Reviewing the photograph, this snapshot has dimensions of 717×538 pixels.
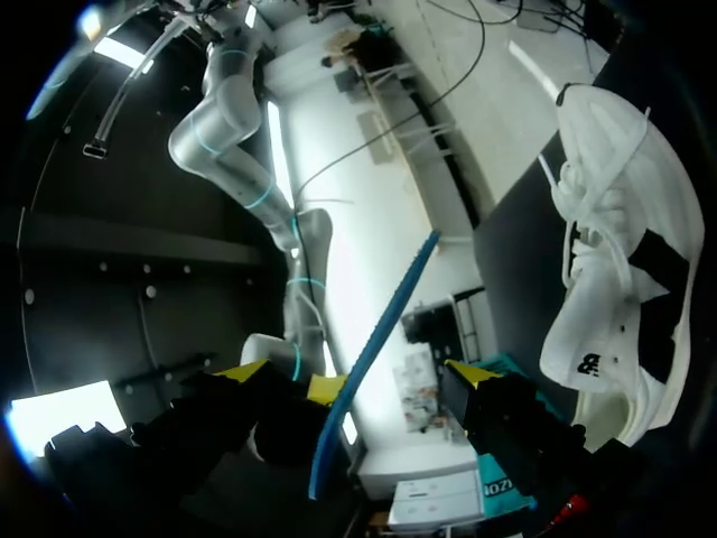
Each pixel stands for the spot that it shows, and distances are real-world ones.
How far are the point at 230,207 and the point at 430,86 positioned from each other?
3.291 meters

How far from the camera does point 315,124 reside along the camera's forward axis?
344.1 cm

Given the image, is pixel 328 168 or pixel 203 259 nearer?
pixel 203 259

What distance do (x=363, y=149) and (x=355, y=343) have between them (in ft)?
9.428

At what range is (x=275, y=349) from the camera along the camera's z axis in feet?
1.308

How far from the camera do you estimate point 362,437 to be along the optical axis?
10.892ft

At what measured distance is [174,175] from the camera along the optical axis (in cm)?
206.4

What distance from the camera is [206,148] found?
1.048ft

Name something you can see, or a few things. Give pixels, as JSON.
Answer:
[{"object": "insole", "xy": [365, 359]}]

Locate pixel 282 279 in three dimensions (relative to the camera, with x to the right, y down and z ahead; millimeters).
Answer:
(-1089, 67, 3253)

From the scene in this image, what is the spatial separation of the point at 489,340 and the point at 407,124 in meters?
3.221

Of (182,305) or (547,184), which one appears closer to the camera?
(547,184)

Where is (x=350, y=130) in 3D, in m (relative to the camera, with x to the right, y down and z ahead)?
(-0.148, -2.293, 3.265)

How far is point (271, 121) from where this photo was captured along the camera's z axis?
3.335 meters

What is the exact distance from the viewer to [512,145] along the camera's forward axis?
1.293 meters

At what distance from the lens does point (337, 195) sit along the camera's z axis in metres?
3.348

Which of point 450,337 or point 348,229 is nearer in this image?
point 450,337

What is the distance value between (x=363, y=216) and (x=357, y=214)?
91mm
